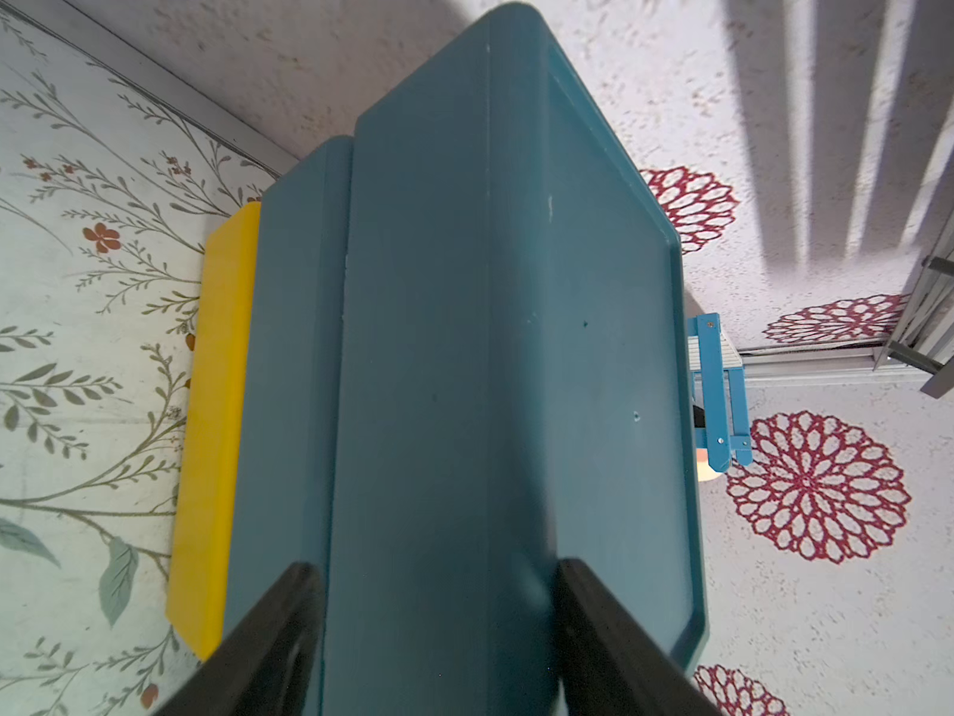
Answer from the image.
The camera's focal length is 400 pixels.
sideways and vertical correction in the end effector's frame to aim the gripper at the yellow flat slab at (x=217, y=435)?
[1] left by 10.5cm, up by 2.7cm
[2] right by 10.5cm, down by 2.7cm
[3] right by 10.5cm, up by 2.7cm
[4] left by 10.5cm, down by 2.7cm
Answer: 4
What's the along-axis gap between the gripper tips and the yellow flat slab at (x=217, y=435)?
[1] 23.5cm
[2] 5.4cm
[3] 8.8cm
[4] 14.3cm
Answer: 3
